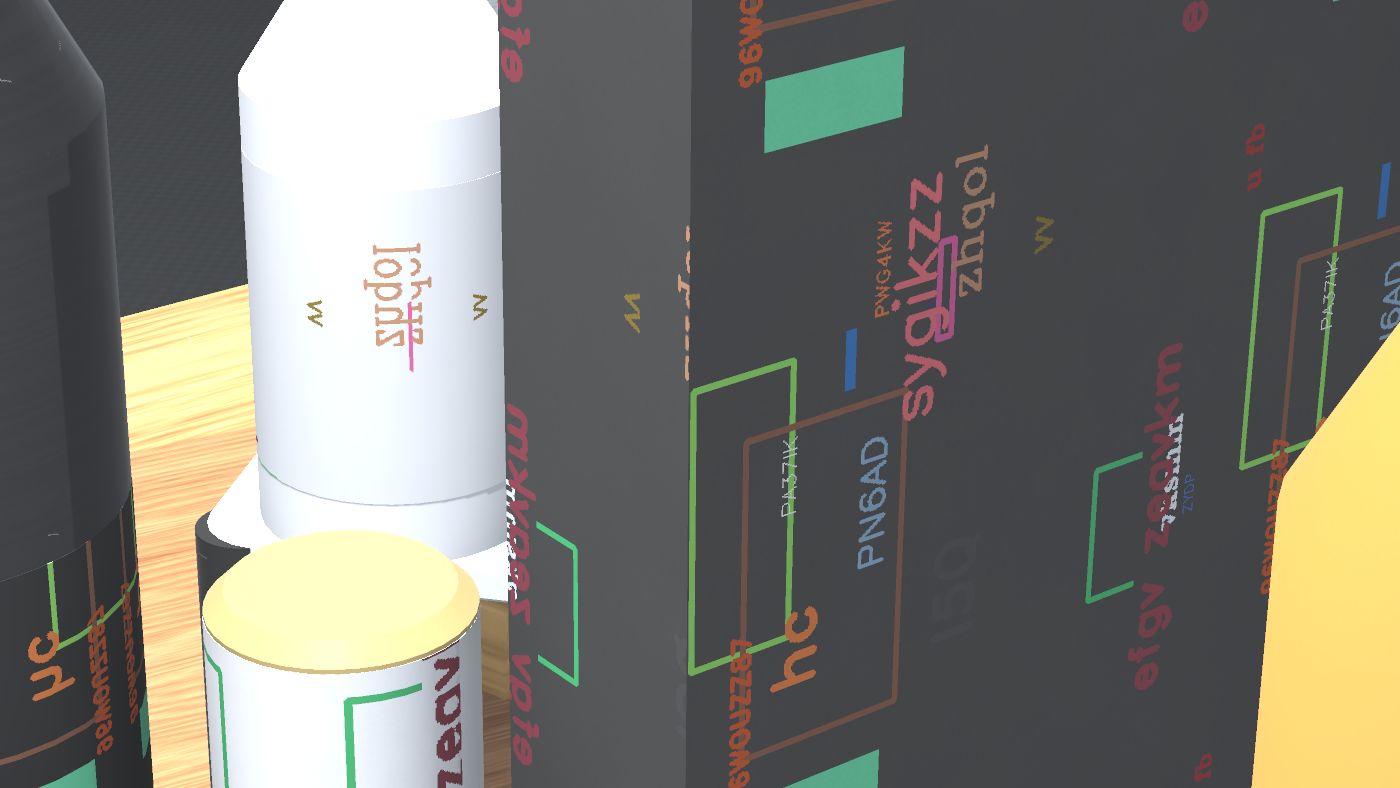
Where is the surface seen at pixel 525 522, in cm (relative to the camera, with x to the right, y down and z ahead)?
(-3.2, 2.4, 61.5)

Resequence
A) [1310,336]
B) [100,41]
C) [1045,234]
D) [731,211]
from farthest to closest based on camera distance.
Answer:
[100,41] > [1310,336] > [1045,234] > [731,211]

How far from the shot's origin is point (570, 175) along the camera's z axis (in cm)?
57.3

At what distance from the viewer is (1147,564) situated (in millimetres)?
654

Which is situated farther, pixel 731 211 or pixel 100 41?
pixel 100 41

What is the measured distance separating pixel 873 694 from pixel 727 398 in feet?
0.259

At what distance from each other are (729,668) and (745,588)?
1.5 centimetres

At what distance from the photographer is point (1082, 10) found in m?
0.589

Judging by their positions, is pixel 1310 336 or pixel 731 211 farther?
pixel 1310 336

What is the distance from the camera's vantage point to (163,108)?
3386mm

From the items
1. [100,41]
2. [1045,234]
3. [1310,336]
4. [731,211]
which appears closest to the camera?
[731,211]

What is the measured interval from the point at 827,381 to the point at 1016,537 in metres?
0.066

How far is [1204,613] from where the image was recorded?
0.670 m

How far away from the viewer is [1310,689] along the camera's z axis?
43.9cm

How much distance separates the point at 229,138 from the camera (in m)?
3.308

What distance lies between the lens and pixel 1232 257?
0.638 meters

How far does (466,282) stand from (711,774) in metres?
0.147

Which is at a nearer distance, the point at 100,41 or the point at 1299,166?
the point at 1299,166

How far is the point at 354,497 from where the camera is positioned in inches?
28.16

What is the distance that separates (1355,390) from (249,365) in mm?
654

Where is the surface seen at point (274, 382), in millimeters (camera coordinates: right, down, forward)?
(-92, -2, 716)

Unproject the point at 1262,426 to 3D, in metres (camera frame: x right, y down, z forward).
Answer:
(0.112, 0.006, 0.661)

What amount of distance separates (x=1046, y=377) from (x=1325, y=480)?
17.8 centimetres
